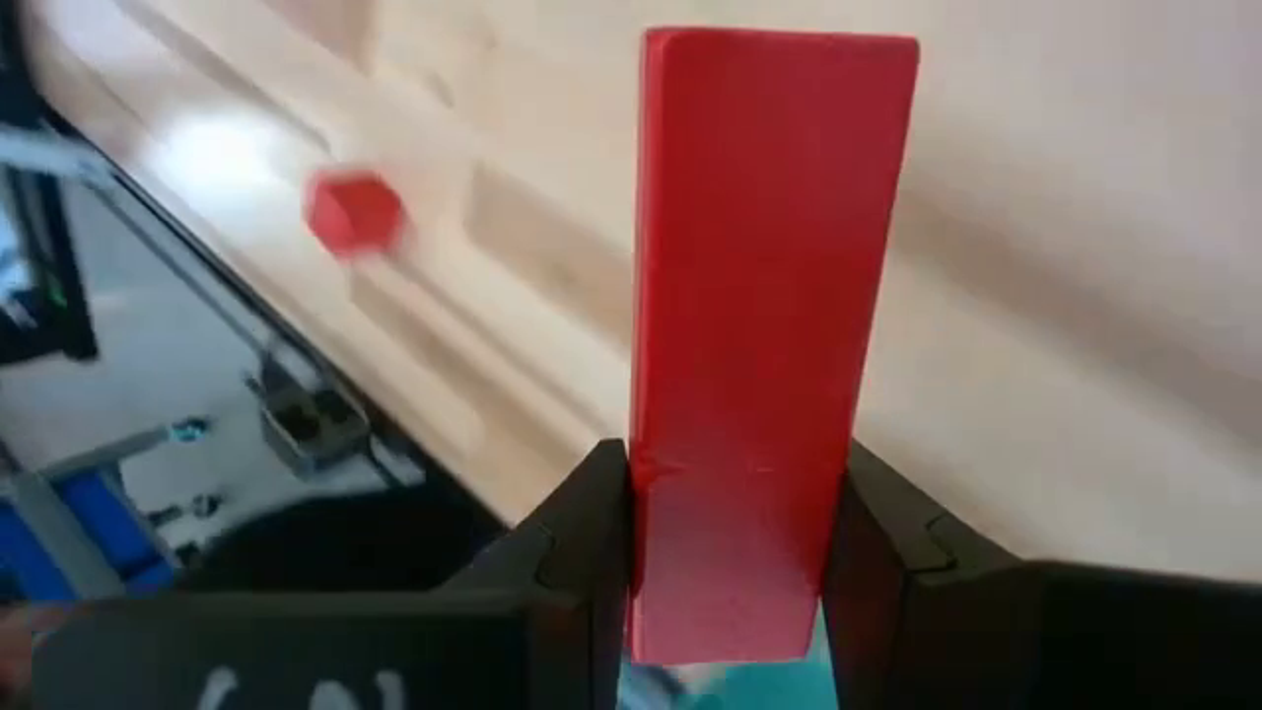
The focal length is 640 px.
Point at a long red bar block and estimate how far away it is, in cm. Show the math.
Location: (760, 316)
Endpoints: (636, 344), (865, 351)
Apparent size = sqrt((865 - 636)^2 + (351 - 344)^2) = 229 px
Physical size ≈ 2.8 cm
Distance from the camera = focal length * physical size / apparent size = 640 * 2.8 / 229 = 7.8 cm
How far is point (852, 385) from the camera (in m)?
0.080
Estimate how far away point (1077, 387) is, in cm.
17.7
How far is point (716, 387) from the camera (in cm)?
8.0
